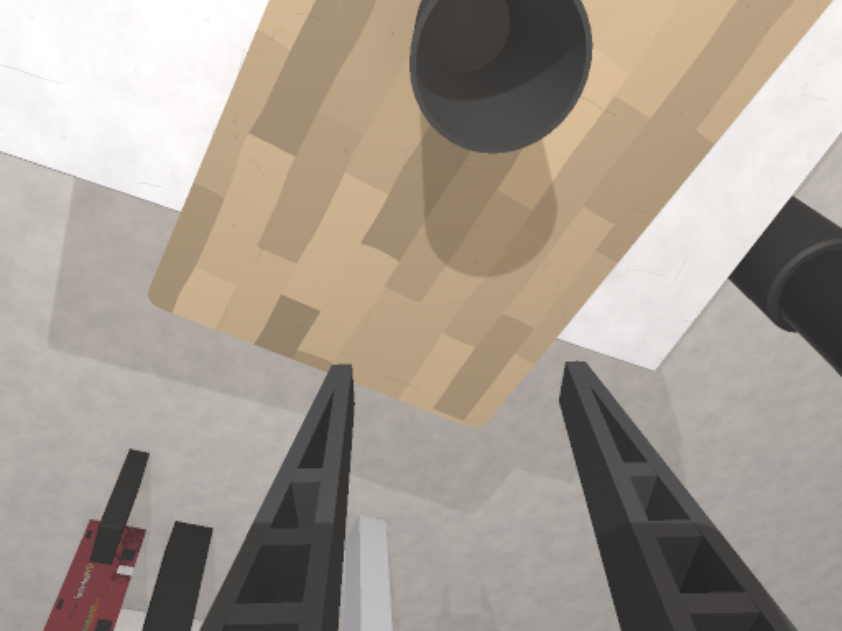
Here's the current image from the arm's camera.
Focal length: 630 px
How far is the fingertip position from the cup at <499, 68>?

32 cm

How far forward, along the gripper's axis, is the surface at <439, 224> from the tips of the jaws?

33 cm

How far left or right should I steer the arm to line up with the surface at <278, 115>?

9 cm left

